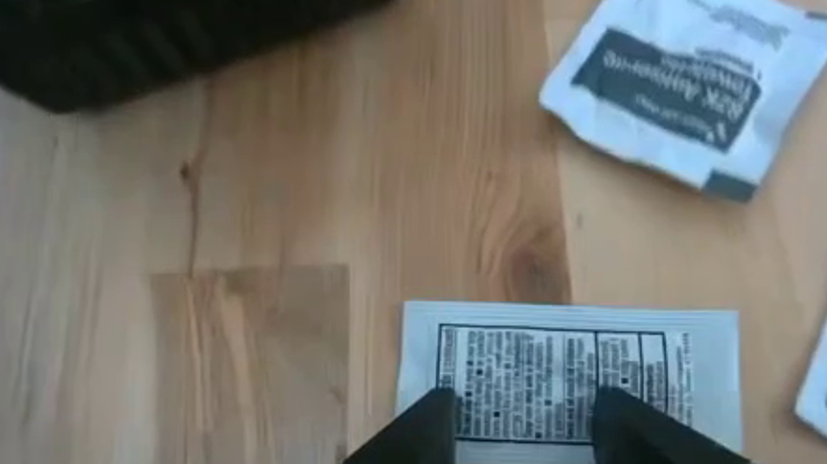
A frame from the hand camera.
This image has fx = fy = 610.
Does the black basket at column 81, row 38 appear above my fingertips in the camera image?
Yes.
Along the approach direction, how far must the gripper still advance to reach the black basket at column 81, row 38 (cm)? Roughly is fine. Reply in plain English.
The remaining forward travel before the fingers are even with the black basket at column 81, row 38 is 2 centimeters.
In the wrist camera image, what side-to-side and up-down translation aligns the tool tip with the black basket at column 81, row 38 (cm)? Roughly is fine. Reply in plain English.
You point straight at the black basket at column 81, row 38 after moving 8 centimeters to the left and 7 centimeters up.
